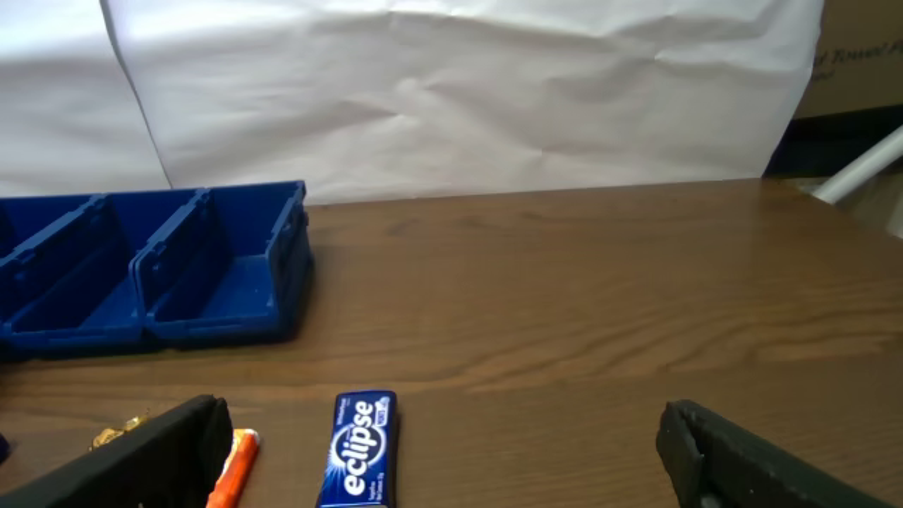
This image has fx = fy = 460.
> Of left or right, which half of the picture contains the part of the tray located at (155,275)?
left
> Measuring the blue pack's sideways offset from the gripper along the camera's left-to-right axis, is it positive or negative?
negative
